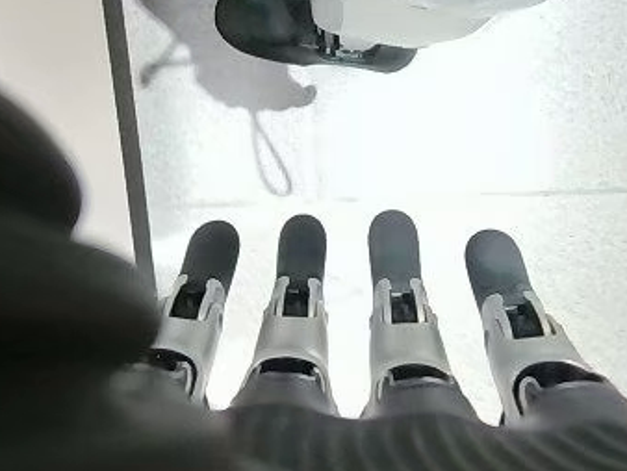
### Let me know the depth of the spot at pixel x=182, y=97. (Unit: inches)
20.2

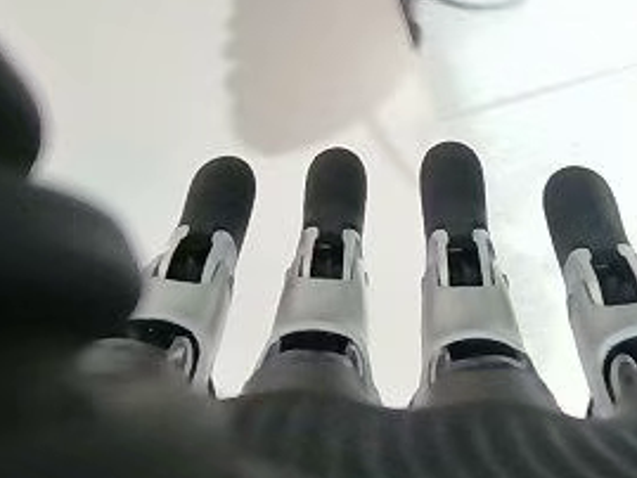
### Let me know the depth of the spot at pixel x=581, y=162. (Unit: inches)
20.9

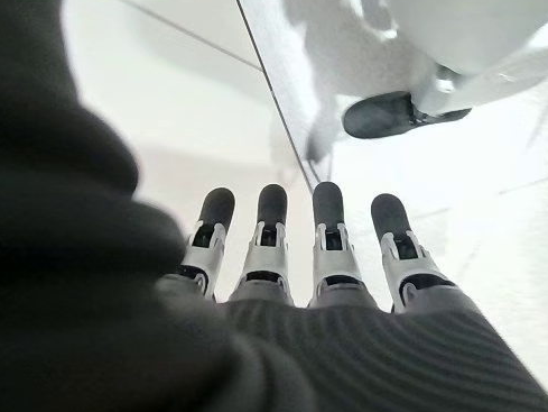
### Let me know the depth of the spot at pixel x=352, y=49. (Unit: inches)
19.8

